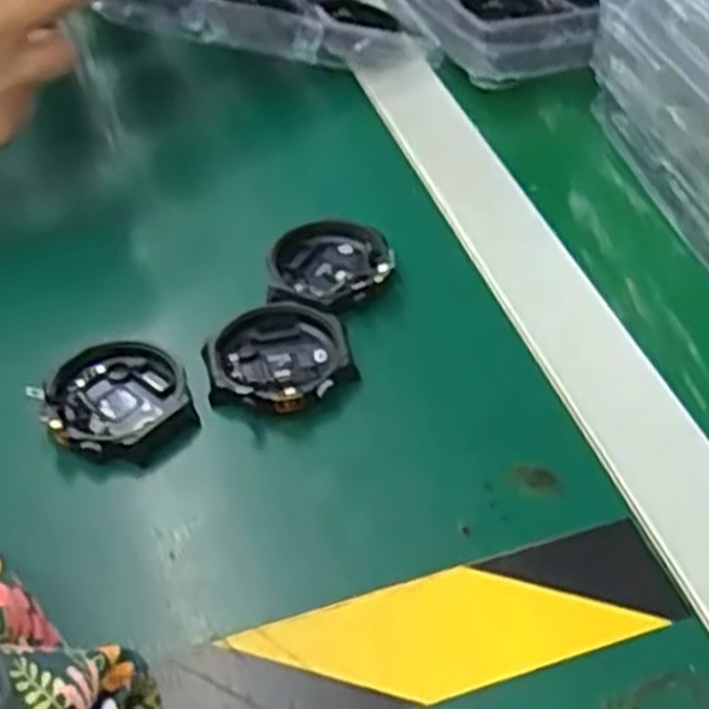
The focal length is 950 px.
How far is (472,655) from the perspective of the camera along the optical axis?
0.909 feet

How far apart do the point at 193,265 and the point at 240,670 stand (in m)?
0.325

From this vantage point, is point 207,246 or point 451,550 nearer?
point 451,550

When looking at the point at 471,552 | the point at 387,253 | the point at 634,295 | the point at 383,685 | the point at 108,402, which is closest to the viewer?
the point at 383,685

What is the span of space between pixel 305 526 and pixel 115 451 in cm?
7.2

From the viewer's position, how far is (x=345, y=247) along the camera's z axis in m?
0.412

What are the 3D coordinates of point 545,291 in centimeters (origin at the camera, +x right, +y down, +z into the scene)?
(8.4, -2.8, 41.6)

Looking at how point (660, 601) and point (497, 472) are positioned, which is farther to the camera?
point (497, 472)

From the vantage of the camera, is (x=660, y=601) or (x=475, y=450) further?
(x=475, y=450)

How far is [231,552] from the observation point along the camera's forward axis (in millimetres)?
307

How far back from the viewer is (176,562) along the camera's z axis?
0.303 meters

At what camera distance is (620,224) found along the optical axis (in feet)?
1.633

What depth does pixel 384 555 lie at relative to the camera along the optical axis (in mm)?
303

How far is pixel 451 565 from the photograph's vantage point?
0.986 feet

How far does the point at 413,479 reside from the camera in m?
0.324

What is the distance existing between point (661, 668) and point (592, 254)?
0.289 metres

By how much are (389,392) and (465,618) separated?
101 mm

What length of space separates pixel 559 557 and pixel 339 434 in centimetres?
9.2

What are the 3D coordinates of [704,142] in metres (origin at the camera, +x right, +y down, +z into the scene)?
(0.141, -0.086, 0.381)

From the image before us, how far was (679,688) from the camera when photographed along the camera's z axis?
10.56 inches

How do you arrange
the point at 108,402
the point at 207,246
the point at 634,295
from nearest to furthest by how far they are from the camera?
1. the point at 108,402
2. the point at 634,295
3. the point at 207,246

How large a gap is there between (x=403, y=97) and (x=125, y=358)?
237mm

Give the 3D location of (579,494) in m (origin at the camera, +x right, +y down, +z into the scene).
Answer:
(0.077, 0.048, 0.319)
